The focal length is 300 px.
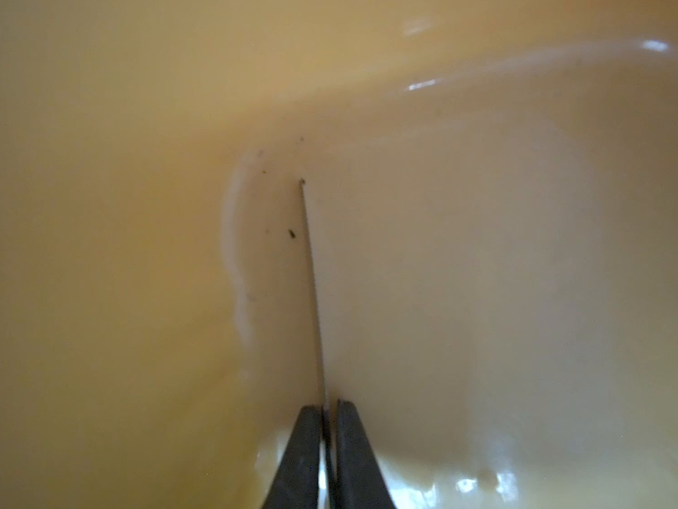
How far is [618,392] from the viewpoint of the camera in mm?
82

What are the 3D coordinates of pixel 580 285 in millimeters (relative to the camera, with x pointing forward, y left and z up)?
(81, -62, -7)

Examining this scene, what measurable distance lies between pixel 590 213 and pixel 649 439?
2.20 inches

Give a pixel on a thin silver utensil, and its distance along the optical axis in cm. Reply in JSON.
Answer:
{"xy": [313, 289], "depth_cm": 8.9}

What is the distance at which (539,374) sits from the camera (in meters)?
0.085

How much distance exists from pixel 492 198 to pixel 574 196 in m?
0.019

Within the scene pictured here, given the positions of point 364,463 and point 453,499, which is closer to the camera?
point 364,463

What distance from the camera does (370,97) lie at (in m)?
0.083

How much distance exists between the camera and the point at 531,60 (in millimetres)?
77

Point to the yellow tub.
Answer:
(83,218)

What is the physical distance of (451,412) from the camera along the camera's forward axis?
0.293 feet

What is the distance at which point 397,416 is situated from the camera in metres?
0.090

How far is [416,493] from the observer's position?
93 mm

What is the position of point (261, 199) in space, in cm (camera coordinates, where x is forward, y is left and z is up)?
(8.8, 2.3, 1.5)

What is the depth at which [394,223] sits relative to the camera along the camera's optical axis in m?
0.085

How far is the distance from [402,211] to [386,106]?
27mm

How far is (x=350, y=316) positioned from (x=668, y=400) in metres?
0.081
